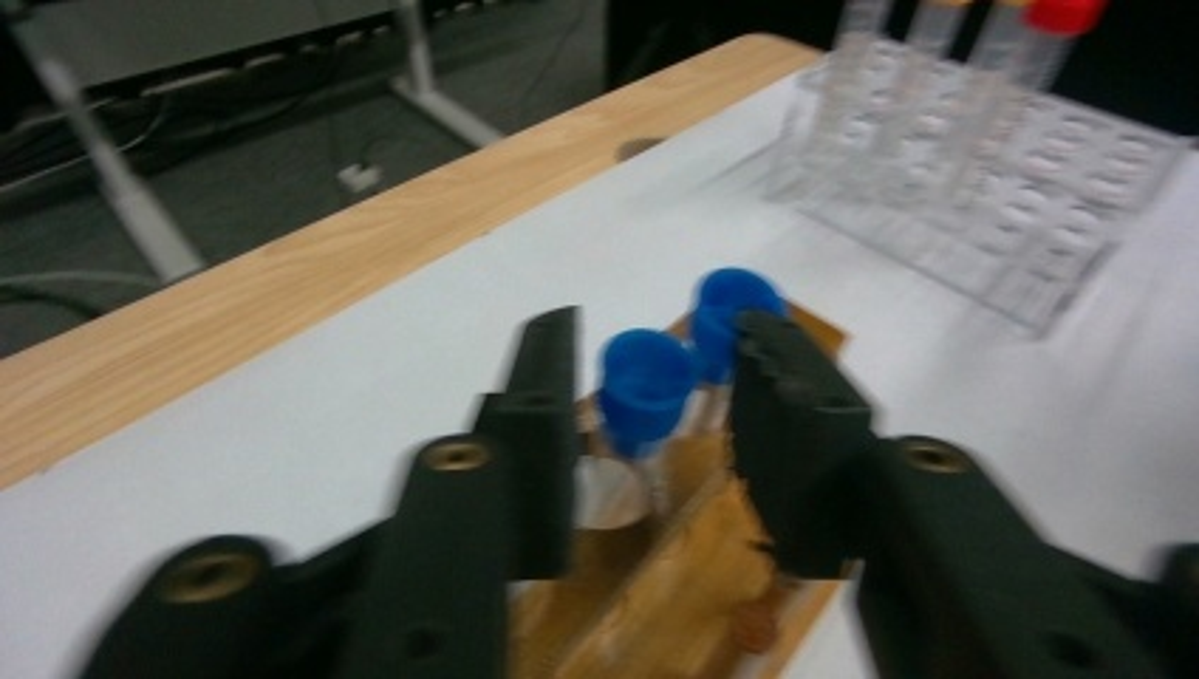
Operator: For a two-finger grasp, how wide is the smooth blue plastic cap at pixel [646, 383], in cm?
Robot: 1.2 centimeters.
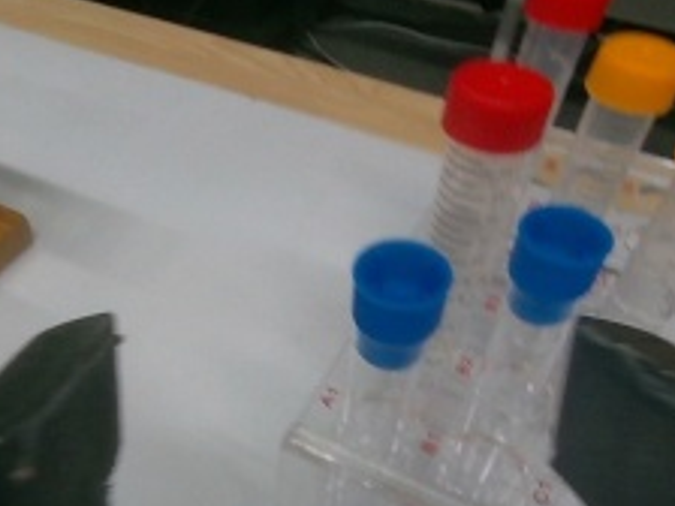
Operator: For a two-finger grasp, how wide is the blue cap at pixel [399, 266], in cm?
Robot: 1.4 centimeters.
